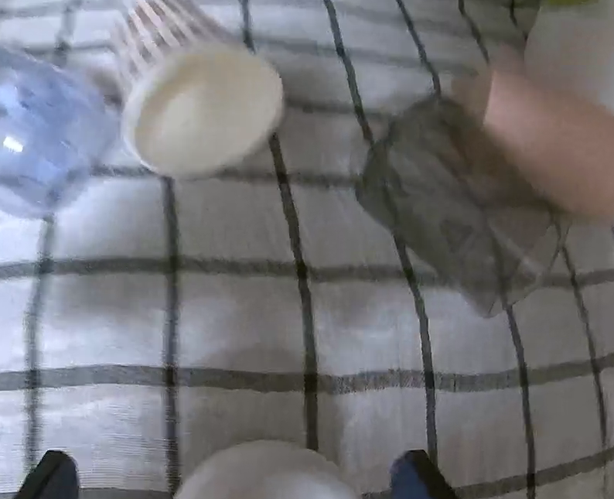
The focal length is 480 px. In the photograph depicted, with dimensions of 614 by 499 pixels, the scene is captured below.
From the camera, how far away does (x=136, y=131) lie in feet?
0.634

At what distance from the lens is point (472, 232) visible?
0.202 m

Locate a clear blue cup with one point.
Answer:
(1, 123)

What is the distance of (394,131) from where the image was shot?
207 millimetres

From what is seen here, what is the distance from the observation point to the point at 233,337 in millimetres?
201

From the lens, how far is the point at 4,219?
20.1cm

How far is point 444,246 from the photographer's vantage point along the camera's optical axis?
22.3 cm

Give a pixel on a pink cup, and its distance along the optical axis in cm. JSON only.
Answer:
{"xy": [561, 146], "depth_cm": 23.3}

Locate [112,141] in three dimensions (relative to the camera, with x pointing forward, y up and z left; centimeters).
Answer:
(22.5, 5.8, 9.7)

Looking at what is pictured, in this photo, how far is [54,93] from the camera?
174 mm

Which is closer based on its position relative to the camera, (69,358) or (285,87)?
(69,358)

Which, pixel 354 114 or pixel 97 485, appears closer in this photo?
pixel 97 485

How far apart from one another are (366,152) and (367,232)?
5.1cm

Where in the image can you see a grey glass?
[461, 193]

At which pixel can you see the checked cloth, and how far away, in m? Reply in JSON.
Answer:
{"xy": [163, 332], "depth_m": 0.195}

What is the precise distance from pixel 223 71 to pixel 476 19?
11.08 inches

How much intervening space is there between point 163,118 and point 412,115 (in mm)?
112

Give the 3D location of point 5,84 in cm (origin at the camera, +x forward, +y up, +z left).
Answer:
(17.1, 7.9, 12.7)

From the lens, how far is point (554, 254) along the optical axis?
0.194m

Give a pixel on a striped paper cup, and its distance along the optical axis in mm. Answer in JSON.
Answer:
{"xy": [198, 96], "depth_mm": 196}

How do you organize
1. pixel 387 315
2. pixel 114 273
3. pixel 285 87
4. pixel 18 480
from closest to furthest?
pixel 18 480 → pixel 114 273 → pixel 387 315 → pixel 285 87

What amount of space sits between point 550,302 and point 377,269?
0.365 ft
